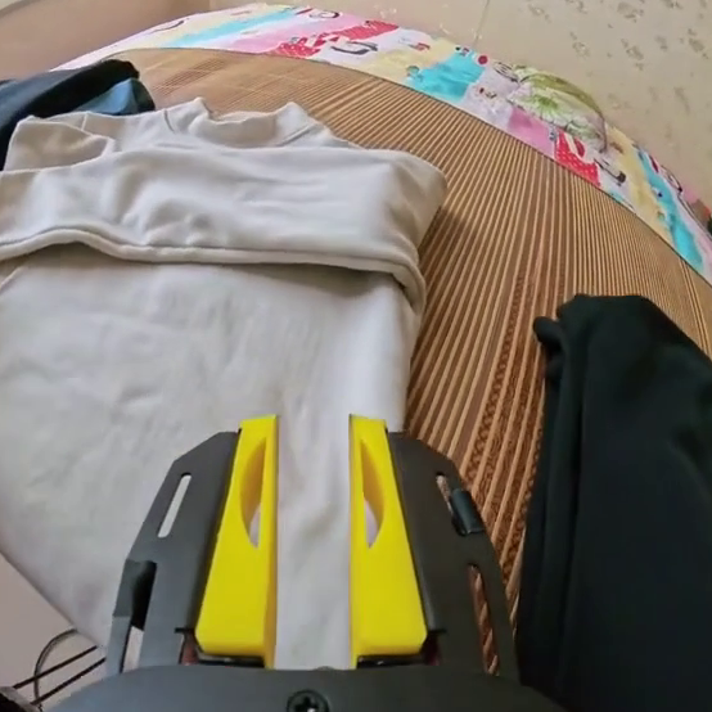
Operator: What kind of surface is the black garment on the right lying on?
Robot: A brown striped woven mat
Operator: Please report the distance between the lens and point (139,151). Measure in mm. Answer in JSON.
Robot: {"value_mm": 376}
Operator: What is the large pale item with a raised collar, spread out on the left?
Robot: It is a light-coloured long-sleeved top, such as a sweatshirt.
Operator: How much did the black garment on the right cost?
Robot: The photo can't show what the black garment cost.
